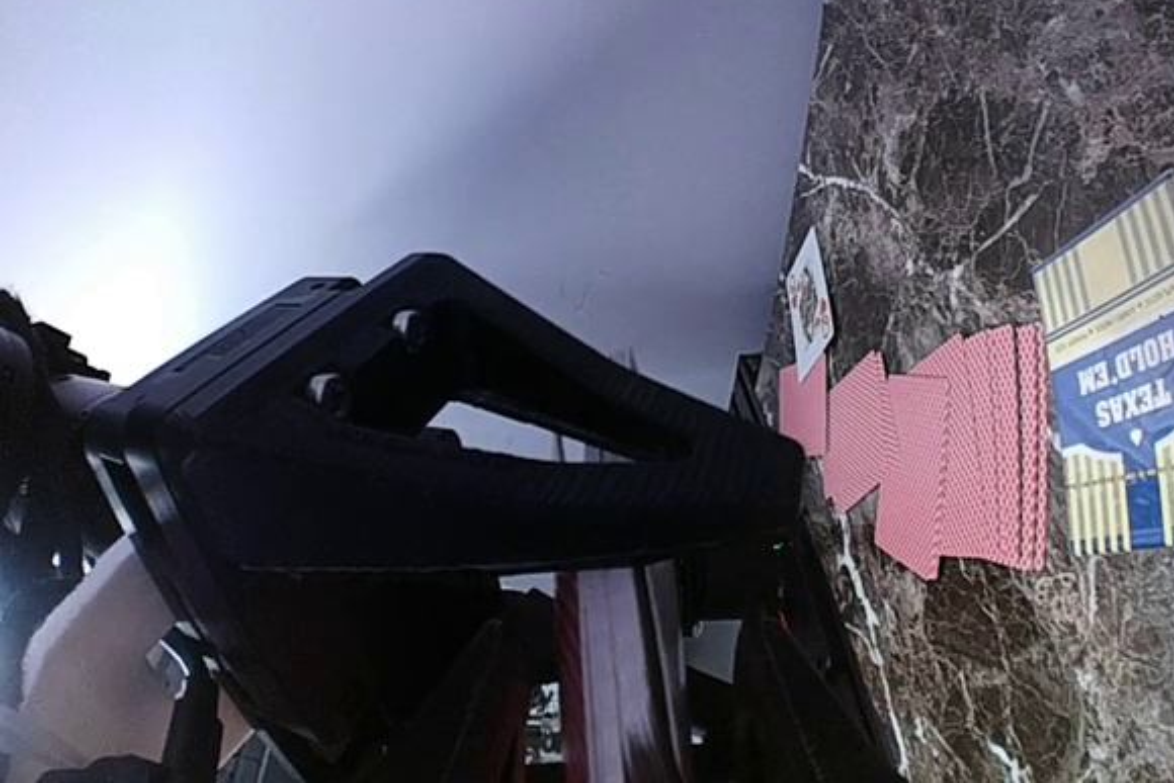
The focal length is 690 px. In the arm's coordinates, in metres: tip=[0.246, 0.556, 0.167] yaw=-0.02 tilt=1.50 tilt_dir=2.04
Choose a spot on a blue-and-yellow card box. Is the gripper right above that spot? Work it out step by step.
Blue-and-yellow card box: at (1148, 326)
Going straight down, the gripper lands at: (632, 650)
Offset right in the picture ~ 0.005 m
Offset up in the picture ~ 0.065 m
Picture right, in the arm's axes = (cos(yaw), sin(yaw)) = (cos(-0.02), sin(-0.02)) = (1.000, -0.020)
Picture up, in the arm's axes = (-sin(yaw), cos(yaw)) = (0.020, 1.000)
Move = offset right * picture right + offset up * picture up = 0.005 * (1.000, -0.020) + 0.065 * (0.020, 1.000) = (0.006, 0.065) m
Goal = tip + move = (0.246, 0.556) + (0.006, 0.065) = (0.252, 0.621) m
Distance to move = sqrt(0.006**2 + 0.065**2) = 0.065 m
Lined up (within 0.02 m)? 0.065 >= 0.02, so no
